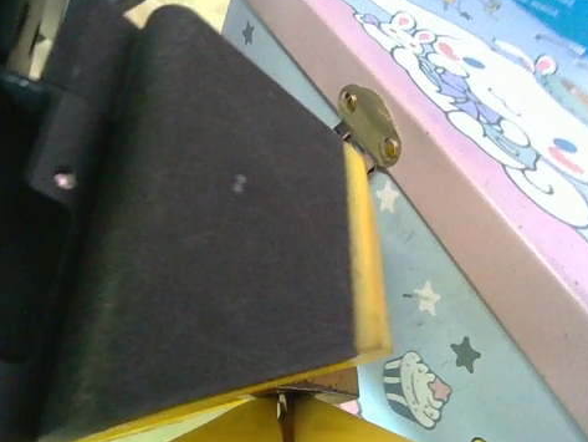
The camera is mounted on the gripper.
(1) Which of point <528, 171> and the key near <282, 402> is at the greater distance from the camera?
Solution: point <528, 171>
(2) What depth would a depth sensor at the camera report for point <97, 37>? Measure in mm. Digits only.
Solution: 63
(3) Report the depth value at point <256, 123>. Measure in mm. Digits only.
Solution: 68
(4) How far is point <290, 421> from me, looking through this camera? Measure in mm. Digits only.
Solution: 80
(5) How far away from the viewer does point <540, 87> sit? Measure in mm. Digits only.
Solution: 148
